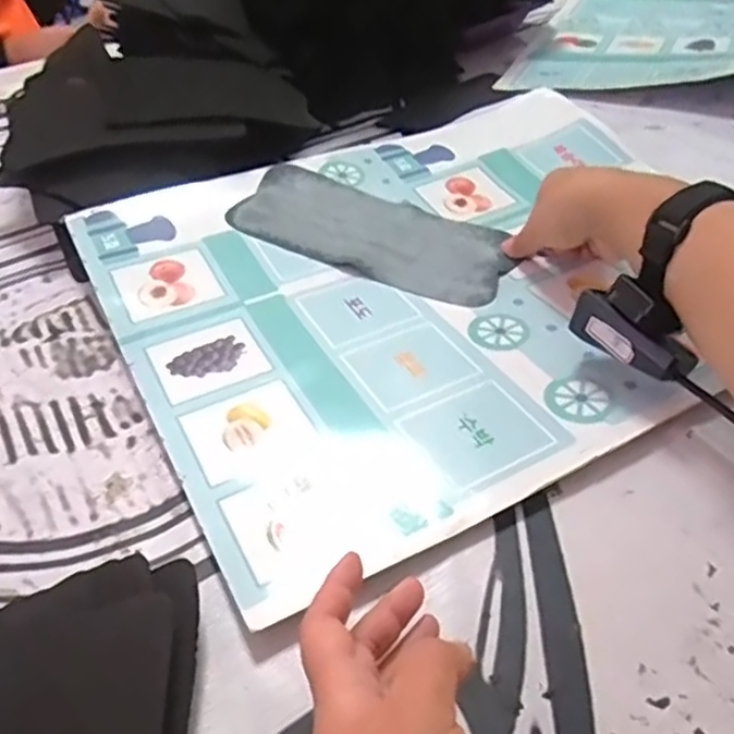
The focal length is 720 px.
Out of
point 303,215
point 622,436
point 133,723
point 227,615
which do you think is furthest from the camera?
point 303,215

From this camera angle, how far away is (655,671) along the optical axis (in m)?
0.313

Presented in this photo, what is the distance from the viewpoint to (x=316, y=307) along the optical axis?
0.512 m

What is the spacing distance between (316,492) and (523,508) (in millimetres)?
111

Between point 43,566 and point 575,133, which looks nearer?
point 43,566

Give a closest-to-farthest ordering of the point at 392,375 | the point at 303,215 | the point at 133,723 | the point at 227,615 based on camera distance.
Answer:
the point at 133,723, the point at 227,615, the point at 392,375, the point at 303,215

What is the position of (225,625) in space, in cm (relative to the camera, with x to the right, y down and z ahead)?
(-6.7, 12.2, 33.8)

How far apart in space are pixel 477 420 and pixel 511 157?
13.24 inches

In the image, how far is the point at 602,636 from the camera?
1.070 ft

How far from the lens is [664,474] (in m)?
0.393

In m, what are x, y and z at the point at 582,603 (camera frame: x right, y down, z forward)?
(0.102, 0.112, 0.339)

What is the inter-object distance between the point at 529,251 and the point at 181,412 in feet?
0.911

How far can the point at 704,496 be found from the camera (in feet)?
1.253

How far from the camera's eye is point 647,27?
0.949m

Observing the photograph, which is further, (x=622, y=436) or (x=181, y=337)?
(x=181, y=337)

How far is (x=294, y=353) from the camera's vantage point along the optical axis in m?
0.476

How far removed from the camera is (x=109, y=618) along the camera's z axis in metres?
0.317

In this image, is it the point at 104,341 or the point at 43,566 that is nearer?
the point at 43,566

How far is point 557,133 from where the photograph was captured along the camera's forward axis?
677mm

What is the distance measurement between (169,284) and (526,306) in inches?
10.17

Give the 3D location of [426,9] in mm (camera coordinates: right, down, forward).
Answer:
(67, -403, 806)

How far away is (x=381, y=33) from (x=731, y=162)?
1.299 ft

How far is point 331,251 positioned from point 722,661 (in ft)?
1.243
